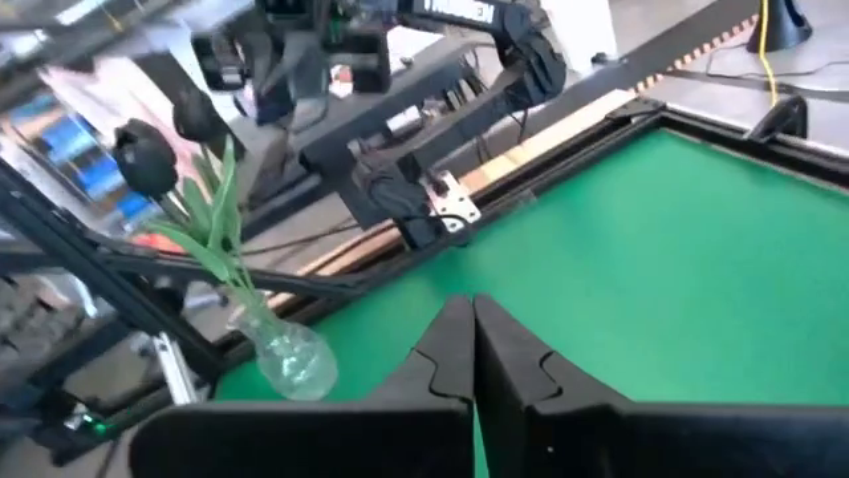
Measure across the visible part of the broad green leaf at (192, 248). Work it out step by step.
Physical size ≈ 7.9 cm
Endpoints: (154, 220), (229, 275)
Size in pixels = sqrt((229 - 154)^2 + (275 - 220)^2) = 93 px
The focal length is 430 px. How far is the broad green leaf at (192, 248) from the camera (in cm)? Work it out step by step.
Distance = focal length * physical size / size in pixels = 430 * 7.9 / 93 = 36.5 cm
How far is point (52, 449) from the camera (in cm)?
61.6
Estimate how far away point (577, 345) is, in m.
0.390
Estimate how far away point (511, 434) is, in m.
0.068
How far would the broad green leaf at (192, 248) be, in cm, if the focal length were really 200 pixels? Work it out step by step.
Distance = focal length * physical size / size in pixels = 200 * 7.9 / 93 = 17.0 cm
